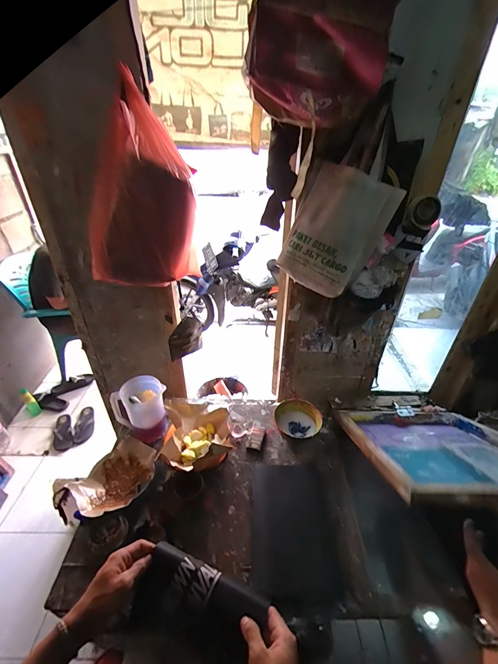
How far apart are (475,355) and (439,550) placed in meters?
0.87

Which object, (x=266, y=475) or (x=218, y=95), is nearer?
(x=266, y=475)

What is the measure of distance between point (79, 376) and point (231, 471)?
207.3 cm

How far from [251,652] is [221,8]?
9.872 feet

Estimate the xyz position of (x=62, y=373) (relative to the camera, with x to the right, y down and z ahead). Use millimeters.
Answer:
(-1576, 353, 2526)

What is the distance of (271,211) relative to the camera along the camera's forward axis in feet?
2.90

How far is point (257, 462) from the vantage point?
1.05 metres

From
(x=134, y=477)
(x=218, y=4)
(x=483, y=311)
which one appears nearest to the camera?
(x=134, y=477)

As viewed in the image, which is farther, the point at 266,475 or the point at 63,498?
the point at 63,498

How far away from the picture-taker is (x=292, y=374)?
1.26 meters

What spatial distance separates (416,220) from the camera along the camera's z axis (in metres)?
0.87

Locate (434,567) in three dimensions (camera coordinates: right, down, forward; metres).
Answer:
(0.804, 1.021, 1.291)

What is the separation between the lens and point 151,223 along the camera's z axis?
691 mm

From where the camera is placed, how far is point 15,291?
217.1cm

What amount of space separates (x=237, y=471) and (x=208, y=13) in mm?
2701

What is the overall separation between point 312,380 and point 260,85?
101.2cm

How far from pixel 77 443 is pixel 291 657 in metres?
2.05

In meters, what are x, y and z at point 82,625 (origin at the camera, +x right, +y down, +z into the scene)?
(-0.227, 0.400, 0.406)

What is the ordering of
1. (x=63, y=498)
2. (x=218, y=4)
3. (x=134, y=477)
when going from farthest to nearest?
(x=218, y=4)
(x=63, y=498)
(x=134, y=477)

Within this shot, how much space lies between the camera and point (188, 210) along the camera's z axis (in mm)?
705

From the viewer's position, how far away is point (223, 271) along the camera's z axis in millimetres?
2525

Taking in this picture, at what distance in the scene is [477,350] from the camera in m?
1.22

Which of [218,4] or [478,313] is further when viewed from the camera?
[218,4]
